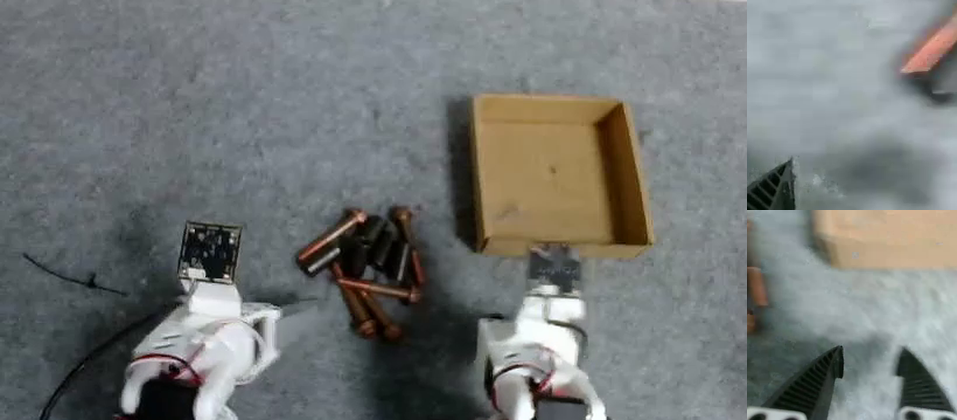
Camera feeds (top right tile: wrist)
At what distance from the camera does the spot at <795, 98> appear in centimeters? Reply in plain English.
The range from the camera to the spot at <795, 98> is 15.2 cm.

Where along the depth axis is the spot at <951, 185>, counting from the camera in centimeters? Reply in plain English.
The spot at <951, 185> appears at a camera distance of 13.6 cm.

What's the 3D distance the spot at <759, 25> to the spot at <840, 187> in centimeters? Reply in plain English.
The segment joining the spot at <759, 25> and the spot at <840, 187> has a length of 8.2 cm.

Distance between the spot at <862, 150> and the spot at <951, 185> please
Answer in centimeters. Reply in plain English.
The spot at <951, 185> lies at a distance from the spot at <862, 150> of about 3.5 cm.

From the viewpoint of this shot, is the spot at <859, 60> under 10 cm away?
no

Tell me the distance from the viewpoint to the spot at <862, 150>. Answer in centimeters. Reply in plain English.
The depth of the spot at <862, 150> is 14.3 cm.

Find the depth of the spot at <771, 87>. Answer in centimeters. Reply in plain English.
The spot at <771, 87> appears at a camera distance of 15.4 cm.

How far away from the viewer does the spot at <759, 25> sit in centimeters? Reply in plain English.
The scene depth at the spot at <759, 25> is 16.2 cm.

